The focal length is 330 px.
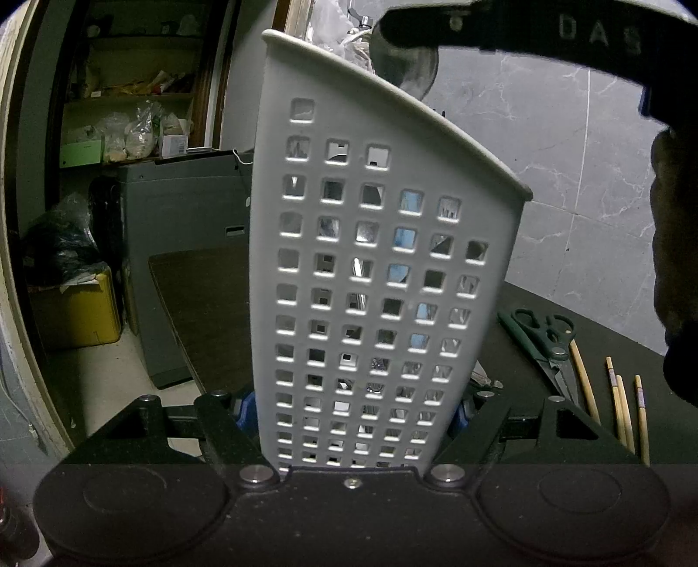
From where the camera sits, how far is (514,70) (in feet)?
1.296

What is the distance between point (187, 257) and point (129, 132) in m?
1.603

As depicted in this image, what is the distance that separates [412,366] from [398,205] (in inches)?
1.89

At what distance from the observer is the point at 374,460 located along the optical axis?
0.355ft

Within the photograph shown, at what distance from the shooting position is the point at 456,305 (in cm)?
8.5

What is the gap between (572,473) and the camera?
0.166 ft

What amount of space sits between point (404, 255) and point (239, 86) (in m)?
1.698

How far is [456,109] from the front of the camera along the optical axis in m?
0.503

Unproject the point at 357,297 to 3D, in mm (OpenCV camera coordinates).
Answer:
(1, -1, 90)

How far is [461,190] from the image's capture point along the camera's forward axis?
7.3 cm

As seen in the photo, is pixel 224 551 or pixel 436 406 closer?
pixel 224 551

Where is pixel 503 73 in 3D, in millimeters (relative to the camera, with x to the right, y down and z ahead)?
(257, -390, 412)

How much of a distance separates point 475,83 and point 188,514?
0.645 metres

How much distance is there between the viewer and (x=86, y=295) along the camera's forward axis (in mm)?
1129

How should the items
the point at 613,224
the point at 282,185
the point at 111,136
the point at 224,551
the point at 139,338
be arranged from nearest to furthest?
the point at 224,551, the point at 282,185, the point at 613,224, the point at 139,338, the point at 111,136

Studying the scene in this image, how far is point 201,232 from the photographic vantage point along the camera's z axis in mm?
1027

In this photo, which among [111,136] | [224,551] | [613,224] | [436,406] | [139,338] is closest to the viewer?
[224,551]

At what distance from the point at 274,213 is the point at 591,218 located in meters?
0.485

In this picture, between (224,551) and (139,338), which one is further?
(139,338)

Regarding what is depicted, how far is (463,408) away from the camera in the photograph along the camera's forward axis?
100 mm

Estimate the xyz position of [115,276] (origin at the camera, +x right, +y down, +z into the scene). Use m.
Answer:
(-1.156, -0.127, 1.298)

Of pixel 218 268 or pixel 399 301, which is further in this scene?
pixel 218 268

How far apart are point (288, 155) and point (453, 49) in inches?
24.75
